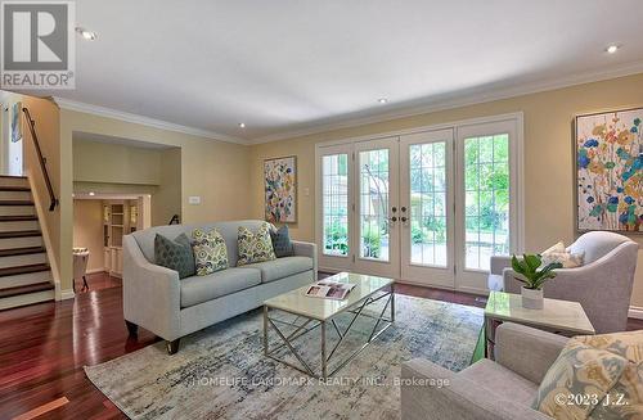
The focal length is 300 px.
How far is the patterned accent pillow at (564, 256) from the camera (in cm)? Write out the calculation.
Opposite edges: (541, 253), (583, 259)
Real size ≈ 34.0 cm
Apparent size = √((583 - 541)² + (259 - 253)²) = 42 px
Depth = focal length × real size / apparent size = 300 × 34.0 / 42 = 242.9 cm
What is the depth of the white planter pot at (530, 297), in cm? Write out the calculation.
Opposite edges: (532, 288), (532, 309)
Real size ≈ 12.3 cm
Apparent size = 309 - 288 = 21 px
Depth = focal length × real size / apparent size = 300 × 12.3 / 21 = 175.7 cm
